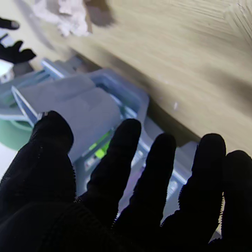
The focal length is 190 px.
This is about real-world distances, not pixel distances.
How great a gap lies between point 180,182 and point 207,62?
0.15 m

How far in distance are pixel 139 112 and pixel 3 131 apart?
22.8cm

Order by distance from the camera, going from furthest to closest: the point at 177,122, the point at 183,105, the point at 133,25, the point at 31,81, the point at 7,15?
1. the point at 7,15
2. the point at 31,81
3. the point at 177,122
4. the point at 183,105
5. the point at 133,25

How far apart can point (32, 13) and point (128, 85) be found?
0.34m

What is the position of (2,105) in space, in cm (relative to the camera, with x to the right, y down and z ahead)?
(-21.9, -3.6, 34.0)

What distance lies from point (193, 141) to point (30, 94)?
0.773 ft

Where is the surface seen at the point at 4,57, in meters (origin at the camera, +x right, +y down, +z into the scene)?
(-0.291, -0.163, 0.461)

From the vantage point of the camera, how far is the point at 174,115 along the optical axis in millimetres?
280

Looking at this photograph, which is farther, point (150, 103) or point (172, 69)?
point (150, 103)

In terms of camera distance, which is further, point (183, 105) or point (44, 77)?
point (44, 77)

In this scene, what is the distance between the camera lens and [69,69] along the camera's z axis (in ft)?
1.23

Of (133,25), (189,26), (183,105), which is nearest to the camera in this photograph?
(189,26)

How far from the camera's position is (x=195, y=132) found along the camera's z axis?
0.889 feet

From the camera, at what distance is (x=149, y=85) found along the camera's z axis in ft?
0.91

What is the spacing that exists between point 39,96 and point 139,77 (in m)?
0.14

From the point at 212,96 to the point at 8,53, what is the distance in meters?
0.48

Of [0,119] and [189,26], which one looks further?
[0,119]

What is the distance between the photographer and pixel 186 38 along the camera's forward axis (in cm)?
17.7

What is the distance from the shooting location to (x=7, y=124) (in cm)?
32.0

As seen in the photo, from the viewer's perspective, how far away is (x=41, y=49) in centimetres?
64.6

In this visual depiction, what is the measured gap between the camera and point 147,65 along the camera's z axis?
0.25 metres

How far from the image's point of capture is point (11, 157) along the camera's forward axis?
0.84m

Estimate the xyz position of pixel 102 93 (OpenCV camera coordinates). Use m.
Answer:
(-0.033, -0.047, 0.278)
